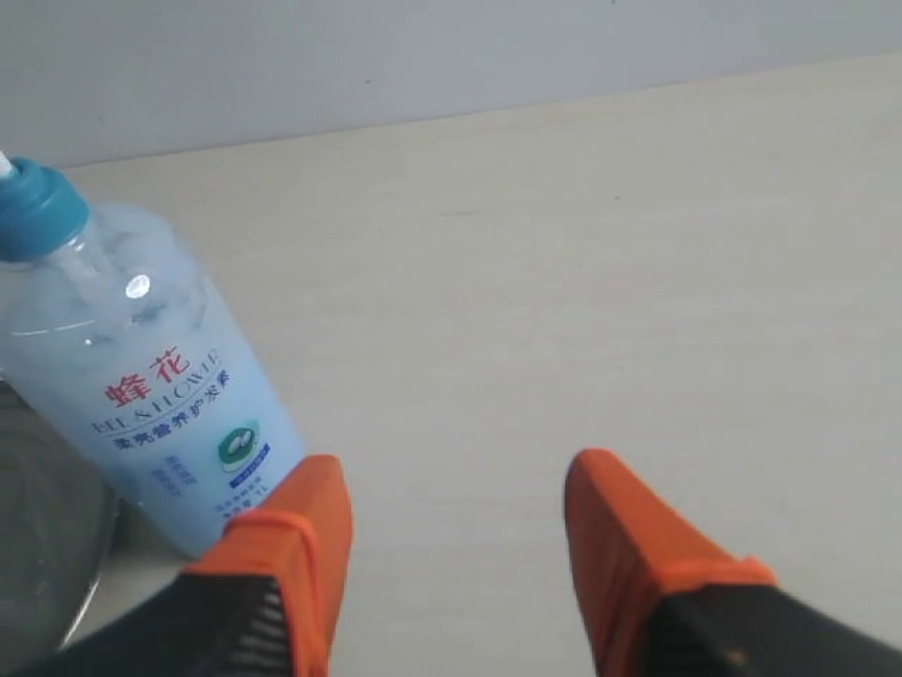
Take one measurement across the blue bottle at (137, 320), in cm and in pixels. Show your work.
Actual span ≈ 8.9 cm
Opposite edges: (42, 416), (195, 263)
Span in pixels = √((195 - 42)² + (416 - 263)²) = 216 px
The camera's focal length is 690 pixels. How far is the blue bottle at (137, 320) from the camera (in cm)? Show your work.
Depth = focal length × actual span / span in pixels = 690 × 8.9 / 216 = 28.4 cm
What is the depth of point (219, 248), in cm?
55.6
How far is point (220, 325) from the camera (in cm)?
27.7
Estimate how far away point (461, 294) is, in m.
0.483
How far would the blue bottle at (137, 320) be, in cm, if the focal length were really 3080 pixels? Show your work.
Depth = focal length × actual span / span in pixels = 3080 × 8.9 / 216 = 126.9 cm
